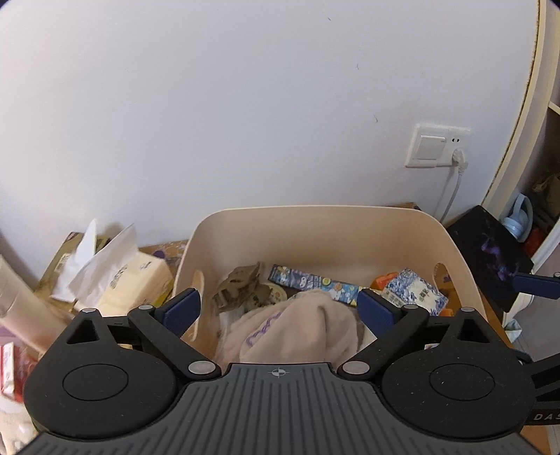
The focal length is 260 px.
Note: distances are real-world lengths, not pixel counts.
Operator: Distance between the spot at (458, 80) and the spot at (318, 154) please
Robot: 28.6 cm
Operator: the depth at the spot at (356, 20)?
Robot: 23.2 cm
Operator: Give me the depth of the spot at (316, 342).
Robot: 18.4 cm
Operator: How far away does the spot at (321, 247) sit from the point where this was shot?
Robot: 32.4 cm
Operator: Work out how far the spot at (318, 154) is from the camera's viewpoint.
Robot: 36.7 cm
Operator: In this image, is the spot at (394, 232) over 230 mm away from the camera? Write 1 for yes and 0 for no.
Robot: 1
